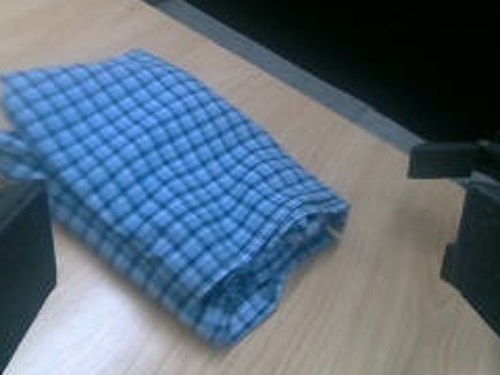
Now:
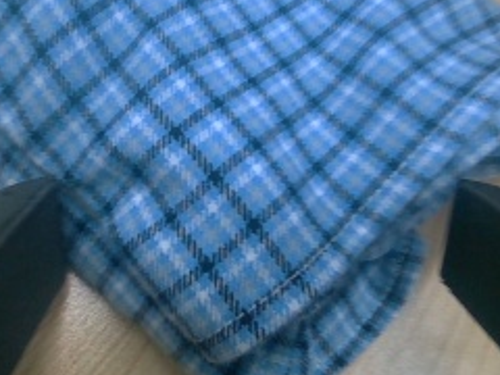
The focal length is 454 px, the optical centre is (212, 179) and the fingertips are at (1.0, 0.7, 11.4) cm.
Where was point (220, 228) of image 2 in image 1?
[195, 249]
